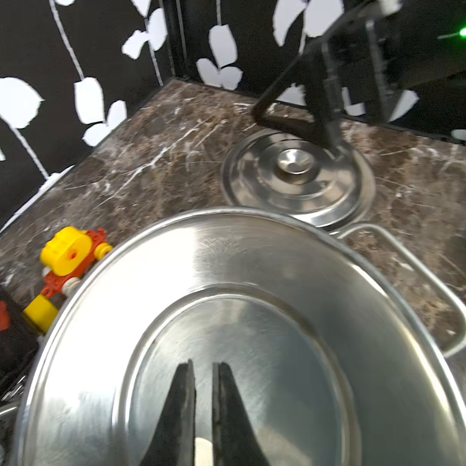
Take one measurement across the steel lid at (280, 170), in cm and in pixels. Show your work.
Real size ≈ 26.1 cm
Edge pixels: (227, 157), (374, 195)
Size in the image = sqrt((374 - 227)^2 + (195 - 157)^2) = 152 px
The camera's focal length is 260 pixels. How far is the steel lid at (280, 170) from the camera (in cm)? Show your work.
Distance = focal length * real size / size in the image = 260 * 26.1 / 152 = 44.6 cm
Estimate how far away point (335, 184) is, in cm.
43.9
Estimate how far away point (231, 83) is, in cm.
73.0
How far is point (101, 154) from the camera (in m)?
0.569
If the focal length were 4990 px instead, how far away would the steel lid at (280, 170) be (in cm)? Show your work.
Distance = focal length * real size / size in the image = 4990 * 26.1 / 152 = 856.8 cm
